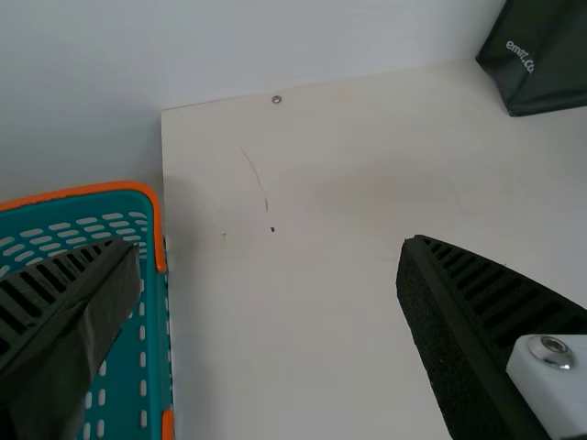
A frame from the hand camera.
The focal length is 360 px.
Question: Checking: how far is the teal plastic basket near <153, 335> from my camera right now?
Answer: approximately 12 inches

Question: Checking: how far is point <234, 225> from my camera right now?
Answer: approximately 17 inches

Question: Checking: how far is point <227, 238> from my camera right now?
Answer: approximately 17 inches

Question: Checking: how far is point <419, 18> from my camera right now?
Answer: approximately 19 inches

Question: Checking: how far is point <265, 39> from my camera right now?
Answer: approximately 18 inches

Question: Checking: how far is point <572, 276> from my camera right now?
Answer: approximately 15 inches

